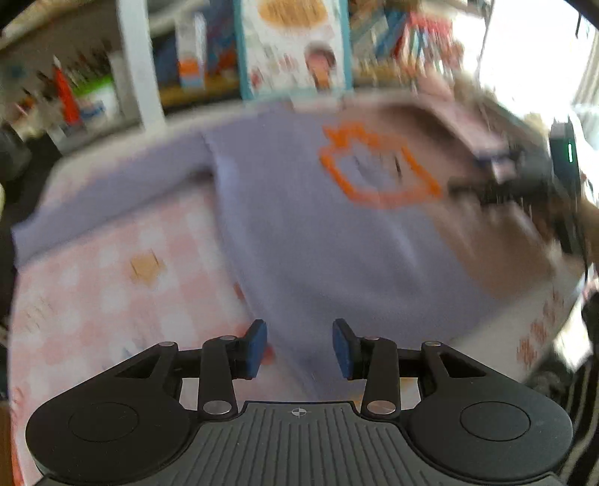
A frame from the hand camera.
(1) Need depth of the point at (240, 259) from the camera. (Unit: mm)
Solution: 235 millimetres.
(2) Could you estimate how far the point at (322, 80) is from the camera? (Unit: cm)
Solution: 49.8 centimetres.
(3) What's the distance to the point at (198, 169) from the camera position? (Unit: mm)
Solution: 333 millimetres.
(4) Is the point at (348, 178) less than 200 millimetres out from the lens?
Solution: Nope.
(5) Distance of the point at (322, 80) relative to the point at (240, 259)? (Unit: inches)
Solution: 18.3 inches.
